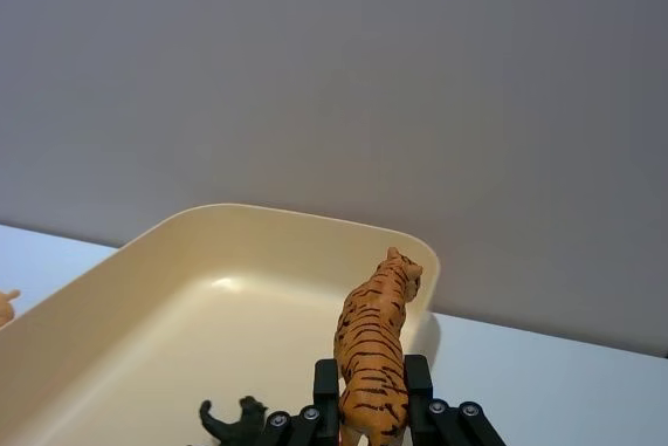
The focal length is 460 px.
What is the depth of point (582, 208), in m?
0.344
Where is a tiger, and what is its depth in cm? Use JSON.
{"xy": [373, 347], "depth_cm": 16.5}
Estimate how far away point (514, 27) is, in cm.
29.5
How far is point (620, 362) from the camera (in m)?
0.377
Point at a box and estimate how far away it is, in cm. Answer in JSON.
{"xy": [257, 218], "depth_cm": 41.6}
